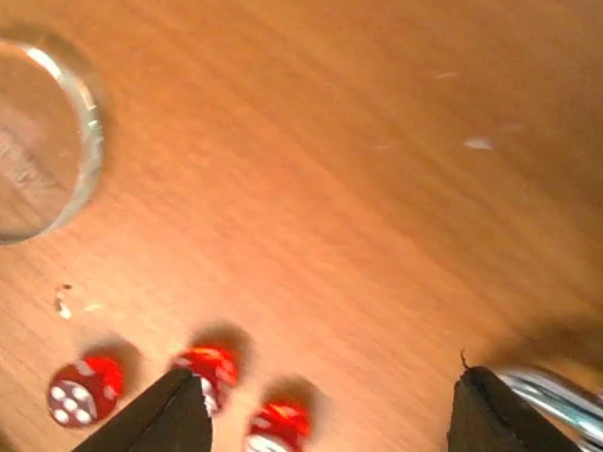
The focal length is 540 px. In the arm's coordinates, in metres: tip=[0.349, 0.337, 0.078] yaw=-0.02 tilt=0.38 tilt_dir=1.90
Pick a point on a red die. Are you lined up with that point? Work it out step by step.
Red die: pixel (86, 389)
Where the gripper would land: (358, 299)
Error right in the picture ≈ -0.076 m
Error up in the picture ≈ -0.027 m
Picture right, in the arm's axes = (cos(yaw), sin(yaw)) = (cos(-0.02), sin(-0.02)) = (1.000, -0.020)
Picture up, in the arm's axes = (-sin(yaw), cos(yaw)) = (0.020, 1.000)
Move = error right × picture right + error up × picture up = -0.076 × (1.000, -0.020) + (-0.027) × (0.020, 1.000) = (-0.077, -0.025) m
Target = tip + move = (0.349, 0.337) + (-0.077, -0.025) = (0.272, 0.312) m
Length of the move = √((-0.077)² + (-0.025)²) = 0.081 m
Lined up (within 0.02 m)? 0.081 ≥ 0.02, so no
